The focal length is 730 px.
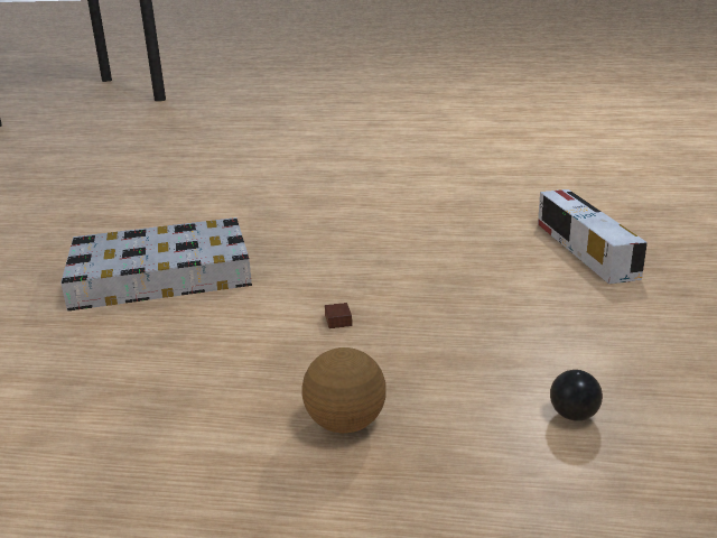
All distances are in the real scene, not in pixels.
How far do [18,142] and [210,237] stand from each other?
798 millimetres

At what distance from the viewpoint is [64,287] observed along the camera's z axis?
76.4 cm

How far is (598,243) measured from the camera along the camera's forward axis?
800 mm

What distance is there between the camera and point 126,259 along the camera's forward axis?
0.811 meters

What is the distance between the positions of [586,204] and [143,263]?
525 millimetres

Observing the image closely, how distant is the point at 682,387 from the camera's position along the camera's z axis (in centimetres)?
61.0

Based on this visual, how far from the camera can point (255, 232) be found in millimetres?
964

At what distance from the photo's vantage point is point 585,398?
0.551 metres

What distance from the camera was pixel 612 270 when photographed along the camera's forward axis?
78.2cm

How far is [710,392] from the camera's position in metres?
0.601

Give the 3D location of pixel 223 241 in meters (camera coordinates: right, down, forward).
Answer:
(-0.157, -0.032, 0.850)

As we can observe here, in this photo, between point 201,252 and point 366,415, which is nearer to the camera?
point 366,415

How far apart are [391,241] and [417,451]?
41.1cm

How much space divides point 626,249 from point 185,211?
1.983 feet

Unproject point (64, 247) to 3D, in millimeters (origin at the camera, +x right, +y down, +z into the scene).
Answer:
(-379, -28, 940)

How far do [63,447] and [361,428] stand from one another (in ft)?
0.760

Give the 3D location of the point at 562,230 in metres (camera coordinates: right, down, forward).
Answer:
(0.248, -0.047, 0.883)

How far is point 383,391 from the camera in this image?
0.553 meters

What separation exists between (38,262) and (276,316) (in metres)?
0.347
